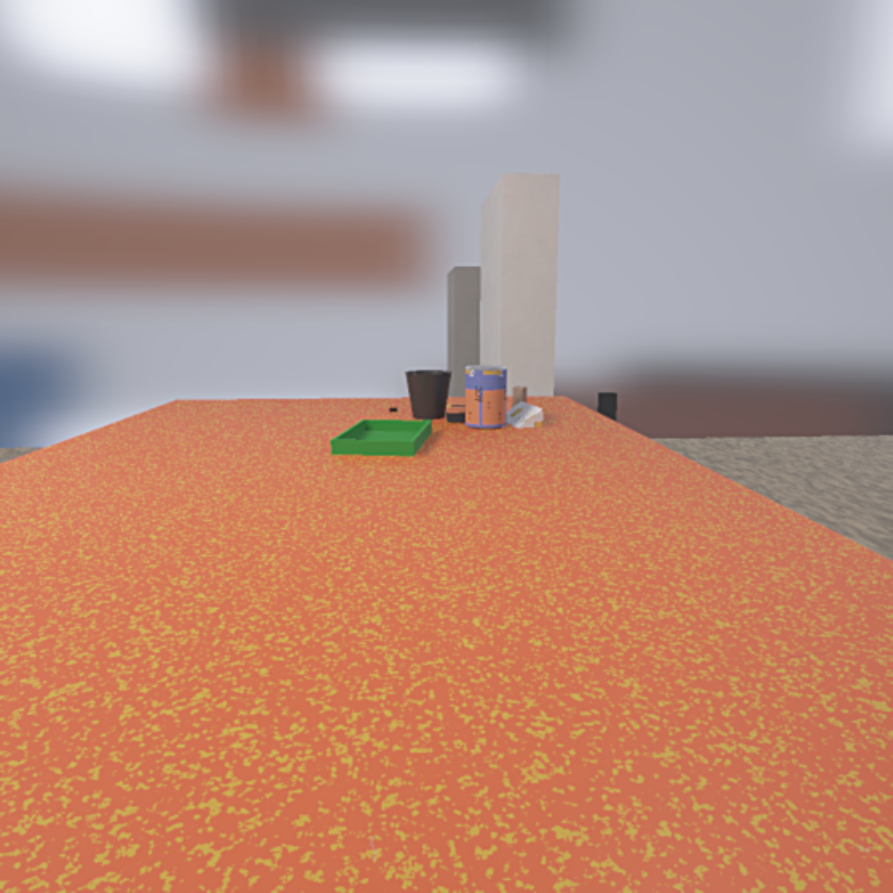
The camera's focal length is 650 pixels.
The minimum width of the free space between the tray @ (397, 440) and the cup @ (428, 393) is 13.7 cm.
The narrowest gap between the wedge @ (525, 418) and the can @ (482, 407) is 1.5 cm.
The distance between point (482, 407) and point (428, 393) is 14.7 cm.
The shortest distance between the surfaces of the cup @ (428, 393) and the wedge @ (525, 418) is 10.4 cm.
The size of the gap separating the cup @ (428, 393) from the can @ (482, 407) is 7.2 cm.
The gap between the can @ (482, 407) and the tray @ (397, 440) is 7.9 cm.
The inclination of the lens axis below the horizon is 11 degrees.
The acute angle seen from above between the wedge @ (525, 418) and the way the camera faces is 14 degrees.
